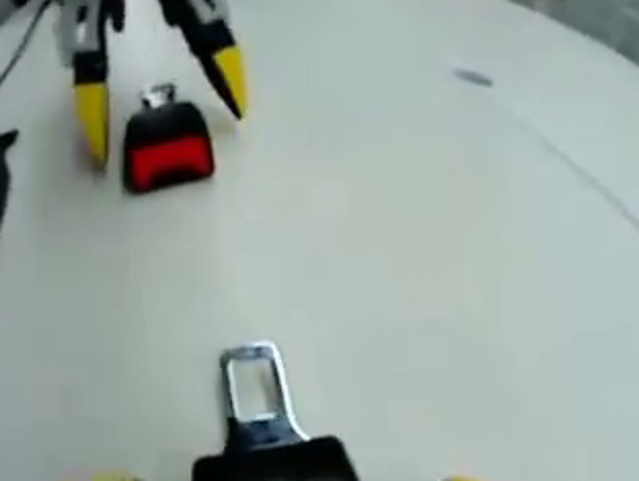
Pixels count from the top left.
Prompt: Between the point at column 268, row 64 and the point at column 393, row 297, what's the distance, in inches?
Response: Around 11.4 inches, point to point.

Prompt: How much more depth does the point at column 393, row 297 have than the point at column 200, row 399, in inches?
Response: Something like 1.6 inches.

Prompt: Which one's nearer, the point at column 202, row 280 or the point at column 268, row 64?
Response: the point at column 202, row 280

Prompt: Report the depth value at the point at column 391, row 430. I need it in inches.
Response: Its depth is about 5.6 inches.

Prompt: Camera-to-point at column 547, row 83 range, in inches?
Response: Around 17.0 inches.

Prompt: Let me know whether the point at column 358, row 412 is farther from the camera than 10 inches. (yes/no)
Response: No

